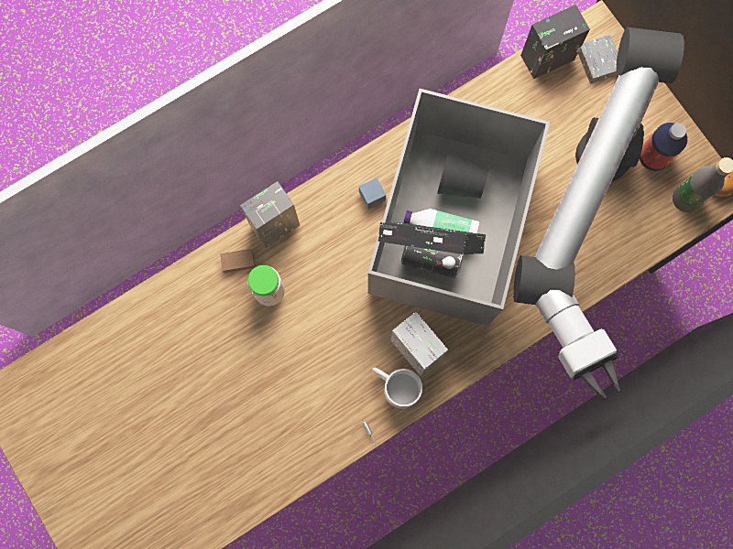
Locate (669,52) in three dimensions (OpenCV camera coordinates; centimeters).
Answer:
(54.3, -39.8, 167.4)

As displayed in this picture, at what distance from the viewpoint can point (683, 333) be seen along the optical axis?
270.3 cm

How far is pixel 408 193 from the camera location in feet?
6.557

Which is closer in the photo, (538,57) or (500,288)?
(500,288)

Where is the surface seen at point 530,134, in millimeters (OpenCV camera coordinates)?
(330, -280, 1875)

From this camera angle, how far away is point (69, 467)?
1.890 meters

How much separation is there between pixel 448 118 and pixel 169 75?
4.140 feet

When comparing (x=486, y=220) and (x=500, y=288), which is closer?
(x=500, y=288)

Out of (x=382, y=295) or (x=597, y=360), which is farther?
(x=382, y=295)

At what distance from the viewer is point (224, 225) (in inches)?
109.02

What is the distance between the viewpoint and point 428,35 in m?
2.415

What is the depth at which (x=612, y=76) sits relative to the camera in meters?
2.050

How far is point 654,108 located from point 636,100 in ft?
1.235

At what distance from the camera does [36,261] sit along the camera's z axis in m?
2.231

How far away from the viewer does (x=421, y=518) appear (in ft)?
7.937

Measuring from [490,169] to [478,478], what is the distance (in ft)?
2.959

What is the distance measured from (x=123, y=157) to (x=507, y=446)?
1338 millimetres
